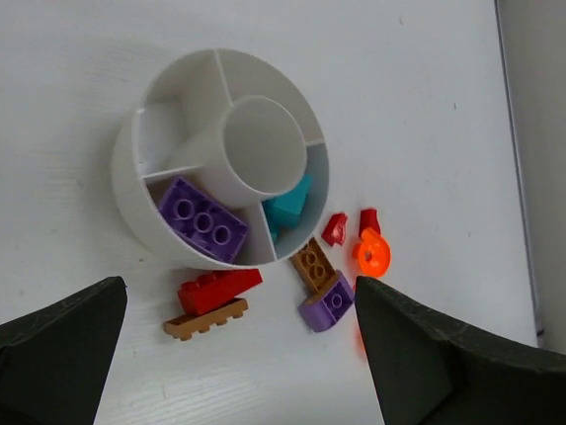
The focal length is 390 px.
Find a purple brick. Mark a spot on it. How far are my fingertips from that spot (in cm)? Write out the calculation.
Where the fingertips would meet: at (237, 284), depth ≈ 14.9 cm
Purple brick: at (196, 216), depth ≈ 24.8 cm
Ahead = object depth - fingertip depth = 24.8 - 14.9 = 9.9 cm
Right of the fingertips ≈ -3.0 cm
Down from the fingertips ≈ -3.3 cm
Straight-line distance = √(ahead² + right² + down²) = √(9.9² + (-3.0)² + (-3.3)²) = 10.9 cm
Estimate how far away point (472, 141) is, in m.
0.582
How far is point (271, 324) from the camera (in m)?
0.365
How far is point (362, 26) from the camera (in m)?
0.472
